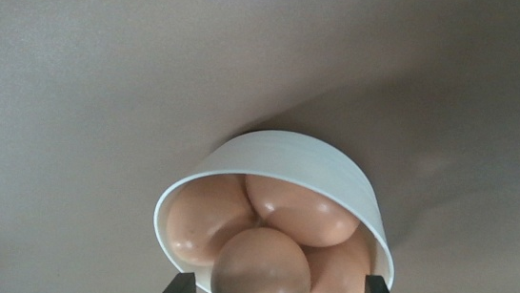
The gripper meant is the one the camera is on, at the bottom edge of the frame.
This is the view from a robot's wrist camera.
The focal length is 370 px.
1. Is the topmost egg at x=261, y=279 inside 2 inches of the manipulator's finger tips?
Yes
